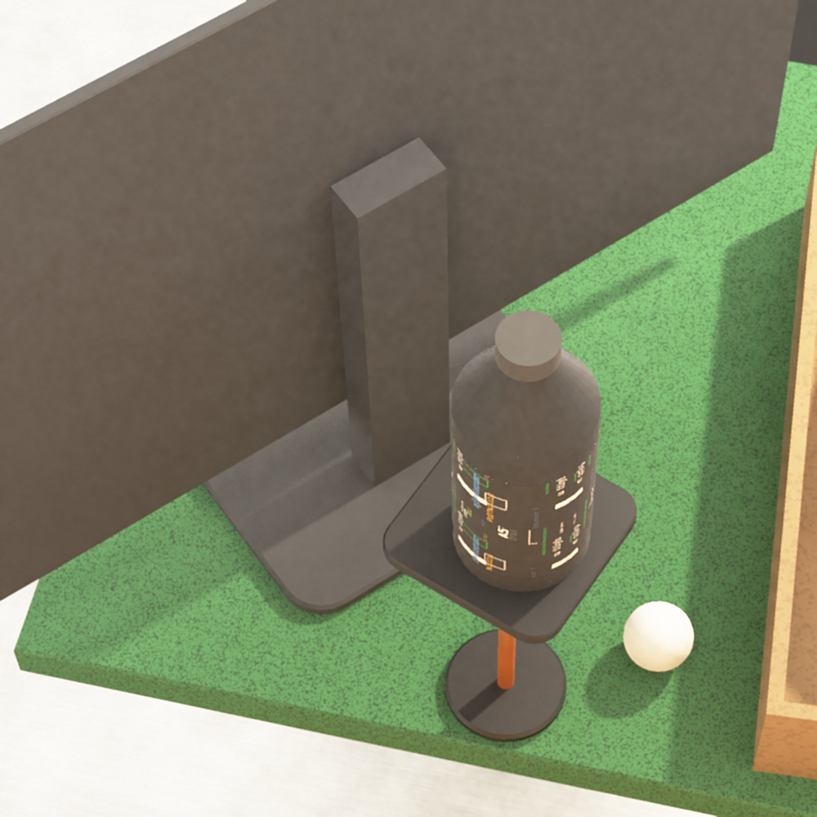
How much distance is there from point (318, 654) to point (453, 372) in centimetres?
20.4

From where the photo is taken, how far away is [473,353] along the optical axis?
1512 mm

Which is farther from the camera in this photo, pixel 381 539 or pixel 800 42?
pixel 800 42

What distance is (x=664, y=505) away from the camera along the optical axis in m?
1.463

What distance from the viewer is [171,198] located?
1.174m

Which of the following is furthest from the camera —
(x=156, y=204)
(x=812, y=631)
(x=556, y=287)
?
(x=556, y=287)

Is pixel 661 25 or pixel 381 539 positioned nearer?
pixel 661 25

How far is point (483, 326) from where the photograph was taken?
152.2cm

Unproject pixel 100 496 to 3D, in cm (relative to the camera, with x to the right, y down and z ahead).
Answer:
(-16.9, 4.8, 133.6)

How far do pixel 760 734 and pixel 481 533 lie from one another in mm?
254

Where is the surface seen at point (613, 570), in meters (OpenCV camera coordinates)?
(0.122, 0.096, 1.440)

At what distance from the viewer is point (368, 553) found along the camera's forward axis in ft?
4.718

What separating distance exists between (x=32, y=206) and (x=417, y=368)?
1.088ft

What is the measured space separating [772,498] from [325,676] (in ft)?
0.954

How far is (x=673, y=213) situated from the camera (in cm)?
157.8

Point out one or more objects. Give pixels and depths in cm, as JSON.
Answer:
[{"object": "monitor", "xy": [328, 249], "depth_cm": 129.0}, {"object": "bottle", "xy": [524, 457], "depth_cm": 111.2}]

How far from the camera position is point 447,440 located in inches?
58.04

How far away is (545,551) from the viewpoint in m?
1.186
